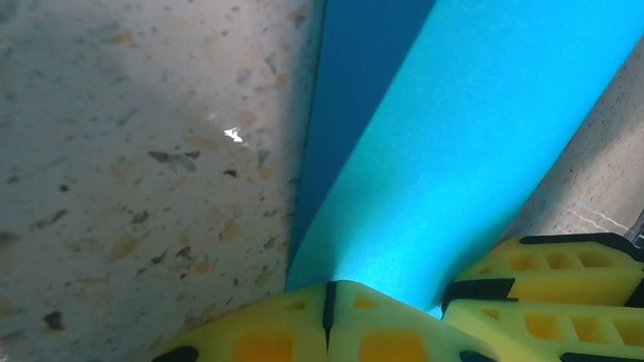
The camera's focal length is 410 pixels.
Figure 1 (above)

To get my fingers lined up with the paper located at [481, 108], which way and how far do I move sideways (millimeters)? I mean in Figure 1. 36 mm to the right
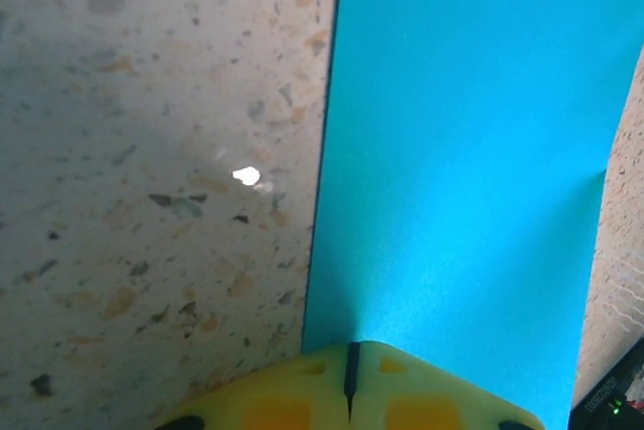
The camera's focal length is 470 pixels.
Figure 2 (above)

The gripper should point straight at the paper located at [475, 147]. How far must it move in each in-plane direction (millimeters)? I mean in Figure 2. 23 mm to the right and 41 mm up
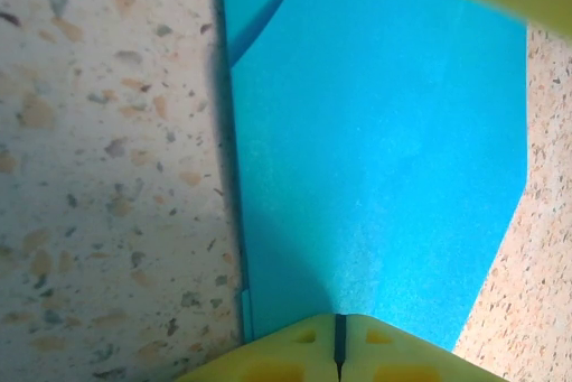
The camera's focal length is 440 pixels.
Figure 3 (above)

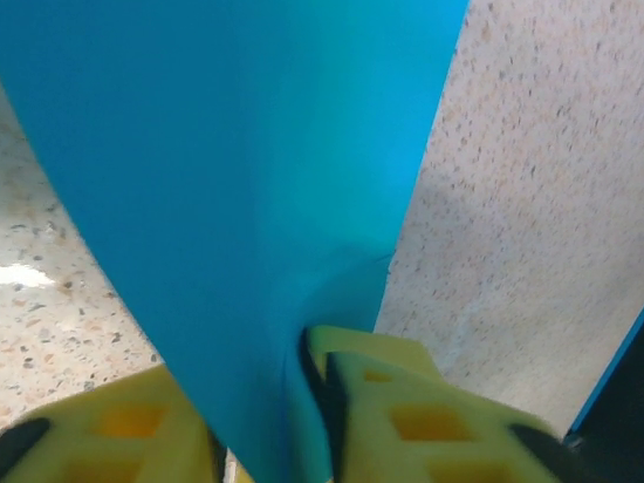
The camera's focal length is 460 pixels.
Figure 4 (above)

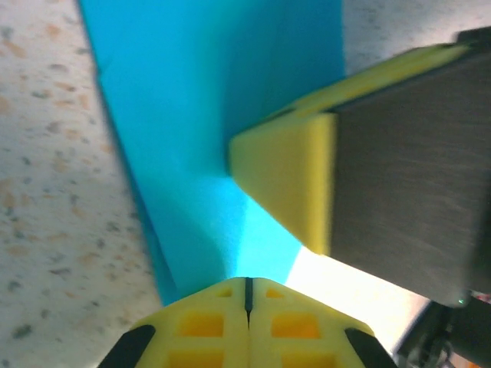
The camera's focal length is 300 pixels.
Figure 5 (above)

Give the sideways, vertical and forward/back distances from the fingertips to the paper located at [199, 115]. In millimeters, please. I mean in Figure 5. 15 mm to the left, 51 mm up and 17 mm forward
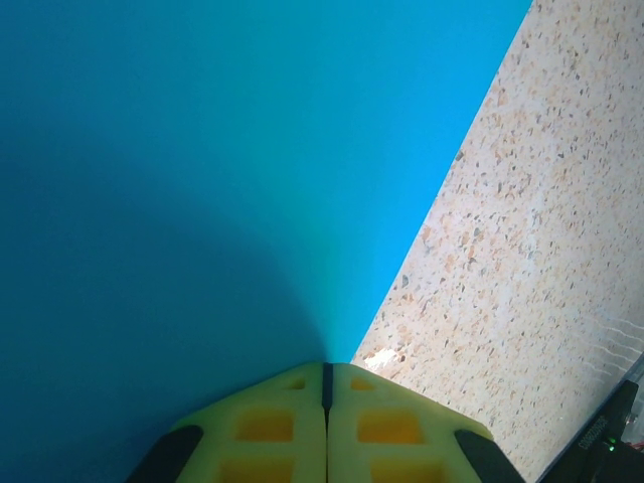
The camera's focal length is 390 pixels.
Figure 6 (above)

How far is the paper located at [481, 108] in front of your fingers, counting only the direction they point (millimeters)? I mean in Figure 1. Around 25 mm
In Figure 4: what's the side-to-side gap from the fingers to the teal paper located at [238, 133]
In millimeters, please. 11 mm to the left
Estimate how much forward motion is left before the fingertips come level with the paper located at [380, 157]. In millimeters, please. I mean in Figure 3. Around 16 mm
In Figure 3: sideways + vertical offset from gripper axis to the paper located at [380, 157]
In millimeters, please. 8 mm to the right and 35 mm up
